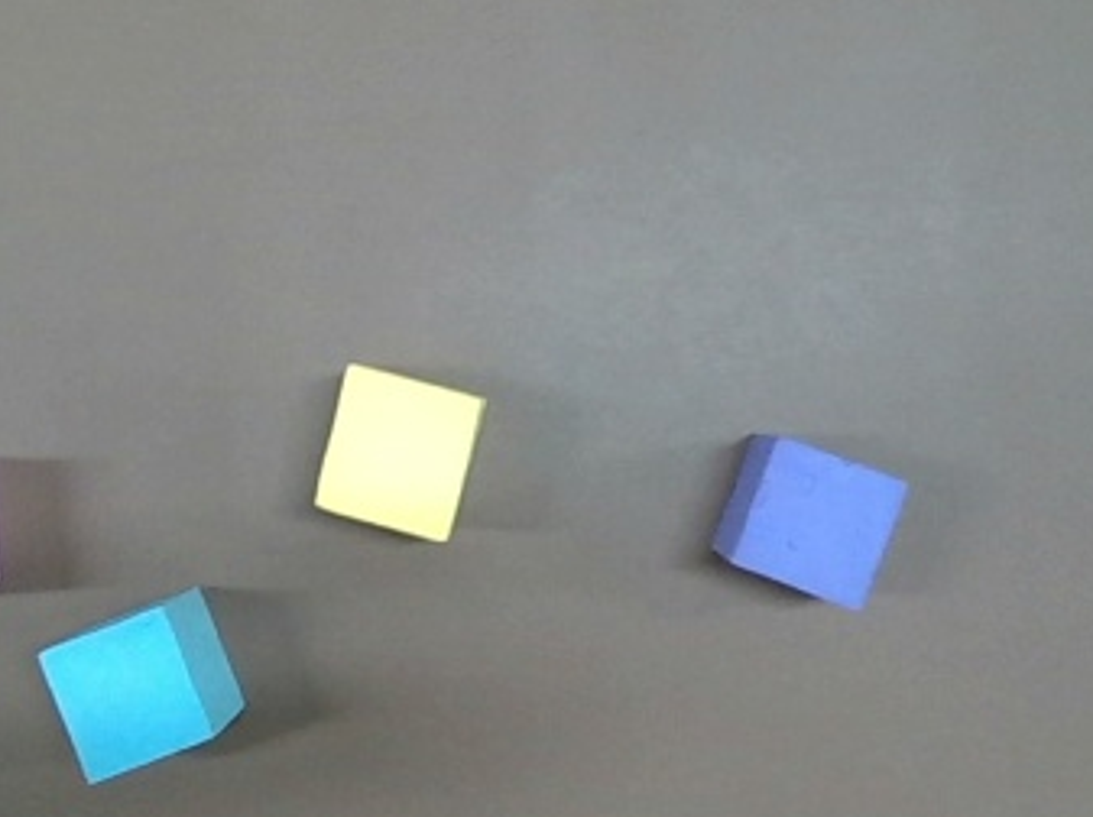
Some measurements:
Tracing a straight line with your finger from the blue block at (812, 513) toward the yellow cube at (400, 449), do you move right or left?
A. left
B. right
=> A
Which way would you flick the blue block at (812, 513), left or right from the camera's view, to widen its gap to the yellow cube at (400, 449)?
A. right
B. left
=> A
